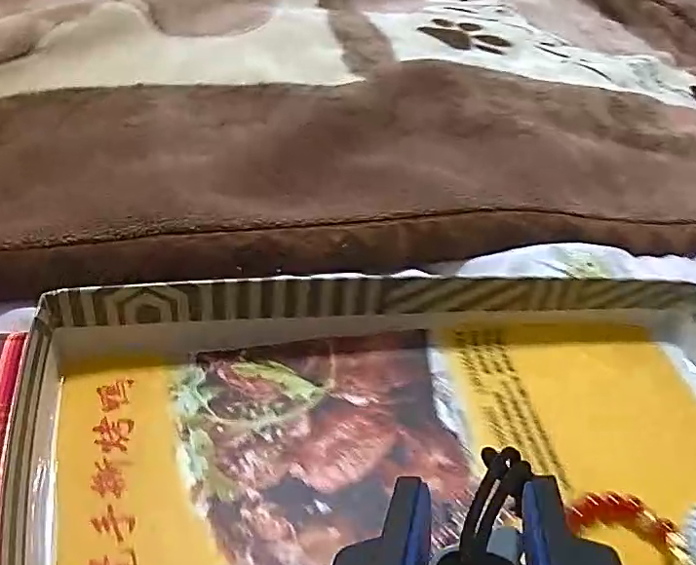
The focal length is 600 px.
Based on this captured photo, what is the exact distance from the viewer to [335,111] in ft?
1.698

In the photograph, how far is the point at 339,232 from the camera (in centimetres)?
39.5

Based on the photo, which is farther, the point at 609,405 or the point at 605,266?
the point at 605,266

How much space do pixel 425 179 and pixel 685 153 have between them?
0.416 meters

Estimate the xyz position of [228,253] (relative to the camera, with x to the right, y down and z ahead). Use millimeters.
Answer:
(-75, -18, 368)

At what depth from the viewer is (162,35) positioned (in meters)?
0.604

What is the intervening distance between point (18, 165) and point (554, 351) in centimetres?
39.6

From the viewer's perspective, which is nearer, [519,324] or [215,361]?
[215,361]

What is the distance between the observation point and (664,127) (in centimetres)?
70.1

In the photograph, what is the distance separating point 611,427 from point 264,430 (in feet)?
0.506

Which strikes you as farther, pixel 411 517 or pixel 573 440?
pixel 573 440

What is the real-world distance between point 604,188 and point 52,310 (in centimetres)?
50.3

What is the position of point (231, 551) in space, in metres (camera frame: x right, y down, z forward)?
(-0.043, 0.090, 0.189)

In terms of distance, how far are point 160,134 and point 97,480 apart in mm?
324

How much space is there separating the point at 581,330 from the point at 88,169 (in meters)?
0.352

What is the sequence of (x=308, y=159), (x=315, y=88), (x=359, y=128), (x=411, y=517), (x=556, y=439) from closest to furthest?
(x=411, y=517), (x=556, y=439), (x=308, y=159), (x=359, y=128), (x=315, y=88)

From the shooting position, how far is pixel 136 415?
0.226 m

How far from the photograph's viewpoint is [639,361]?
0.283m

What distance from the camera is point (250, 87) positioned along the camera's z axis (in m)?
0.545

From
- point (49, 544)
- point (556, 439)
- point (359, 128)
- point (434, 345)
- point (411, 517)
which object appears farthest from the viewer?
point (359, 128)

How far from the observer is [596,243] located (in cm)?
46.3

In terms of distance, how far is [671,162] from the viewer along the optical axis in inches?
25.01

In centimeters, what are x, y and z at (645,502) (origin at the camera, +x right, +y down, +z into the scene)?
(12.4, 9.3, 21.9)
